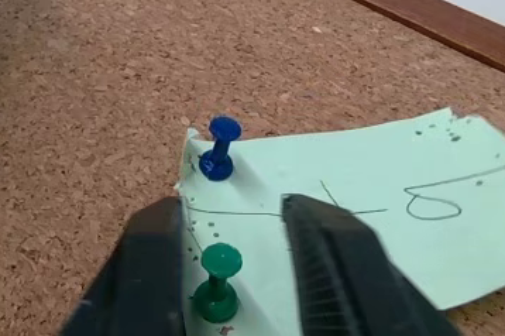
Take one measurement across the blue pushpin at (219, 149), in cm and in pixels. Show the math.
Real span: about 1.4 cm
Endpoints: (211, 180), (229, 119)
Span in the image = sqrt((229 - 211)^2 + (180 - 119)^2) = 64 px
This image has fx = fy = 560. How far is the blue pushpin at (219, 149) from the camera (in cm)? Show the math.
Depth = focal length * real span / span in the image = 560 * 1.4 / 64 = 12.2 cm
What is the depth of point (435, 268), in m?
0.104
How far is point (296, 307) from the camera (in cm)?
9.8
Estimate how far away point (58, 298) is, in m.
0.100
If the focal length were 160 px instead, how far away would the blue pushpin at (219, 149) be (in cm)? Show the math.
Depth = focal length * real span / span in the image = 160 * 1.4 / 64 = 3.5 cm
